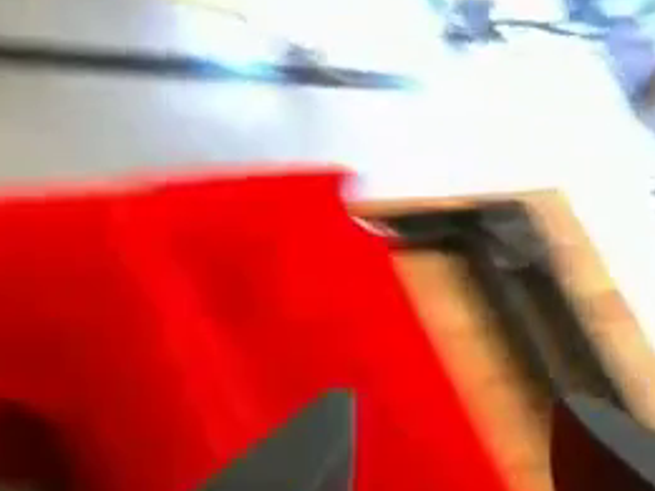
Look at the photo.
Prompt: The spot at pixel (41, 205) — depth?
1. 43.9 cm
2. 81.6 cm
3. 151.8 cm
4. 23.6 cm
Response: 4.

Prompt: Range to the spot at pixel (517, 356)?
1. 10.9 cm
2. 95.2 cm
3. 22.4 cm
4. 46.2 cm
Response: 4.

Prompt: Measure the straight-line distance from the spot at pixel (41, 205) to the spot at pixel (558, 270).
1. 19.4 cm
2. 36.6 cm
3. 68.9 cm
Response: 2.

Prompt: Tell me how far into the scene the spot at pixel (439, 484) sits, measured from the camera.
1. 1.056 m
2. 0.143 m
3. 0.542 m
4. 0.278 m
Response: 4.

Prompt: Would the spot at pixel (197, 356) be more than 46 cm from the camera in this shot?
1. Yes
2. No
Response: 2.

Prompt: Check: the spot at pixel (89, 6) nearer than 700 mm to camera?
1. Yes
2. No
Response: 1.

